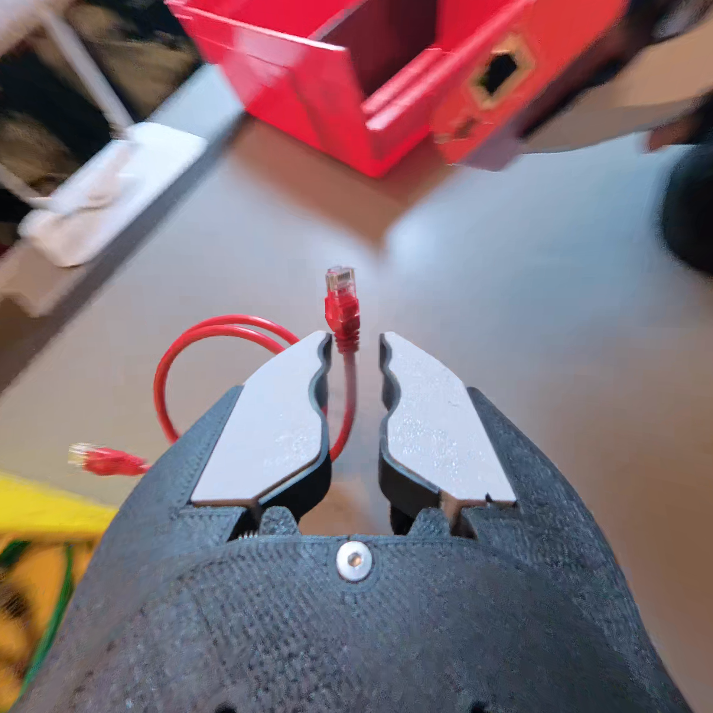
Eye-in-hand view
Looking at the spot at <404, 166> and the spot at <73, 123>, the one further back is the spot at <73, 123>.
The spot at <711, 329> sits 17.8 centimetres from the camera.
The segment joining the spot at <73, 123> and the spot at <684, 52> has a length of 205.5 centimetres.
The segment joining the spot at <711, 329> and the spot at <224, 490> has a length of 26.9 centimetres.
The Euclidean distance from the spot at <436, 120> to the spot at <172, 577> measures 16.1 centimetres.
